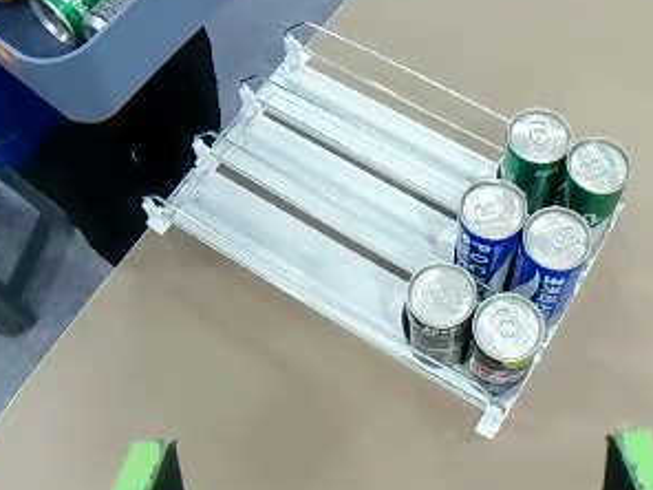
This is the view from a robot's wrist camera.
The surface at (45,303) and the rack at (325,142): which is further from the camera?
surface at (45,303)
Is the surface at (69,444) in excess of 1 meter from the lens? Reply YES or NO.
NO
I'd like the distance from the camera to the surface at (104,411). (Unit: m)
0.69
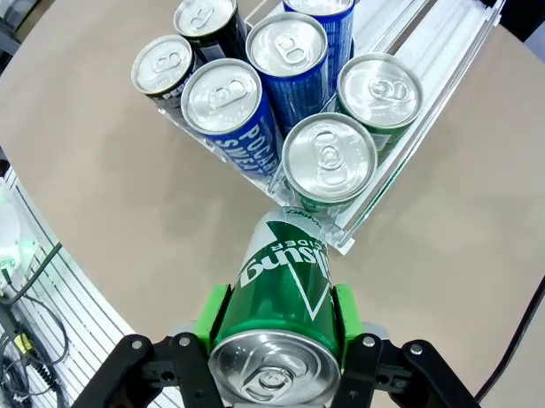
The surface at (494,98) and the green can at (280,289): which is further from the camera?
surface at (494,98)
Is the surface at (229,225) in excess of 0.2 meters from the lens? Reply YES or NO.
YES
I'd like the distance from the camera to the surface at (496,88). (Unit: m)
0.29
